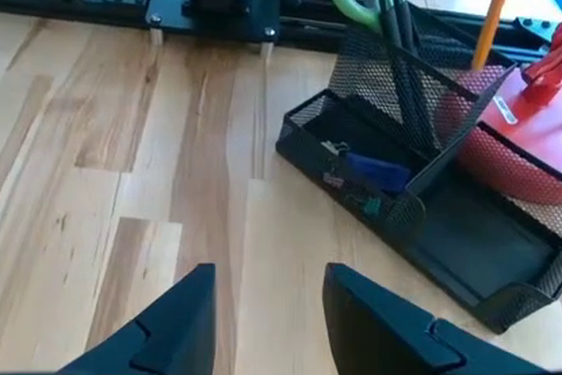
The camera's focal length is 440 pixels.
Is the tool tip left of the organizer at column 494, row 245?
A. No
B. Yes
B
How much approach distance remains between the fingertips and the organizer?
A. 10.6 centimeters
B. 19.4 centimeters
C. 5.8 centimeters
B
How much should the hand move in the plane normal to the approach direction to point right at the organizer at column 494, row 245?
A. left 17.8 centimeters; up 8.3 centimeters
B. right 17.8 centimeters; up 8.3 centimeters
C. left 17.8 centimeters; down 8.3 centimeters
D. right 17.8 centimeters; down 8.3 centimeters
D
